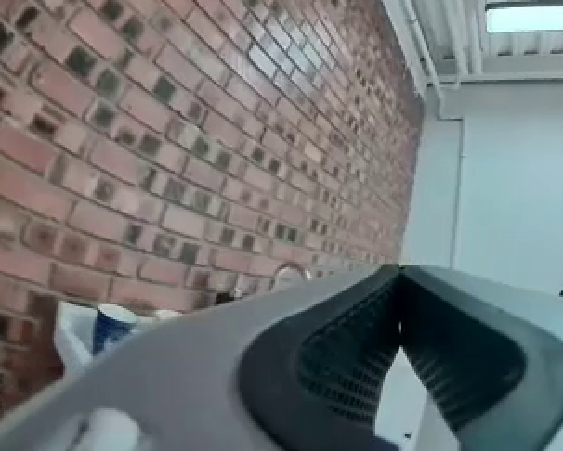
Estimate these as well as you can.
Range to the spot at pixel column 259, row 164?
Answer: It's roughly 853 mm from the lens.
Camera-to-spot at pixel column 560, row 93 range?
Answer: 1281 mm, roughly.
For my depth test, please say which of the spot at pixel column 277, row 141 and the spot at pixel column 257, row 30 is the farther object.
Answer: Farther: the spot at pixel column 277, row 141
